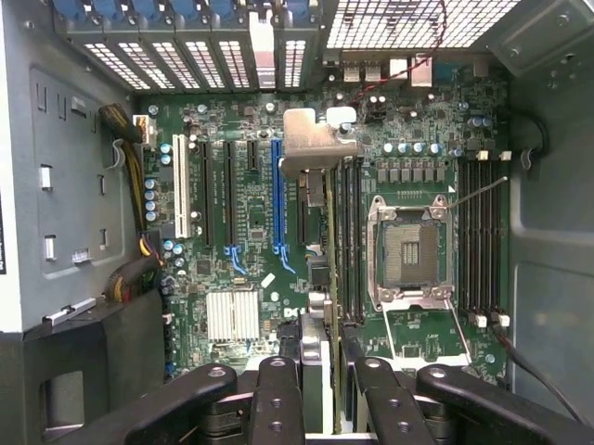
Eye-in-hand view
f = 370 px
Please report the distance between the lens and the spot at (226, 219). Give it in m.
0.313 meters
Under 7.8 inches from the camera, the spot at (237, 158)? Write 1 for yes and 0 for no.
0
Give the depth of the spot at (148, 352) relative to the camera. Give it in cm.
26.3 centimeters
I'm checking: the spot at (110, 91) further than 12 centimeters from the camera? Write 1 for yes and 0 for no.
1
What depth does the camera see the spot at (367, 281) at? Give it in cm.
32.1 centimeters
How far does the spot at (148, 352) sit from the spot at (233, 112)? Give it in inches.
8.0 inches
